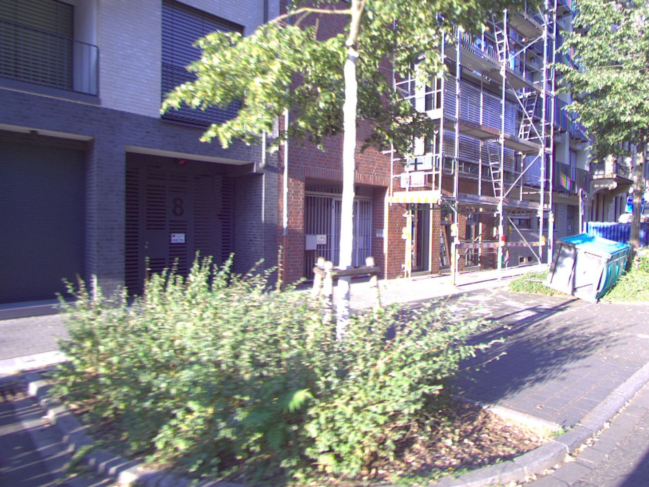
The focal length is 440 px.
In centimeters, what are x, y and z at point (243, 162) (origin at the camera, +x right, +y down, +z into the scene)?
(-185, -178, 1014)

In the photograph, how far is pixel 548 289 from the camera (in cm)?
1081

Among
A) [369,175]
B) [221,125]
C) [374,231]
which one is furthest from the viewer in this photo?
[374,231]

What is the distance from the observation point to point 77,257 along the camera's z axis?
807 cm

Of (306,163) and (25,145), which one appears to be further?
(306,163)

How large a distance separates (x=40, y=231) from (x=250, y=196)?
423cm

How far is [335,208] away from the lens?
1225cm

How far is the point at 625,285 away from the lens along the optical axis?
10188 mm

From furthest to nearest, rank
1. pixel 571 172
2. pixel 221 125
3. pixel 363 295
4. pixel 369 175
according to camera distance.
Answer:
1. pixel 571 172
2. pixel 369 175
3. pixel 363 295
4. pixel 221 125

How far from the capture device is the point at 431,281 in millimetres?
12184

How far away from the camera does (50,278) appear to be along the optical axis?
308 inches

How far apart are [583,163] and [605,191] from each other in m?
4.43

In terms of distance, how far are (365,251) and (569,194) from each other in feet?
45.4

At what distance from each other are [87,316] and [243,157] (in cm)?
430

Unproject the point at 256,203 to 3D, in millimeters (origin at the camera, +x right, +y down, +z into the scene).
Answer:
(-1558, -890, 10221)

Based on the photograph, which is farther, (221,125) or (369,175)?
(369,175)

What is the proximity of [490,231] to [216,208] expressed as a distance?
10.5 meters

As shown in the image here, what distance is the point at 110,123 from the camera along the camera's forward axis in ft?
25.5

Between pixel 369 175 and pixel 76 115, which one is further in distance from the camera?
pixel 369 175

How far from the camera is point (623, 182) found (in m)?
26.5

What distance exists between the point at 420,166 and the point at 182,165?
6706 mm

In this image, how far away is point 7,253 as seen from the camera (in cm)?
738

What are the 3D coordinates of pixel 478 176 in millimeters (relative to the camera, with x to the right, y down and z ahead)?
(5278, -2202, 14861)
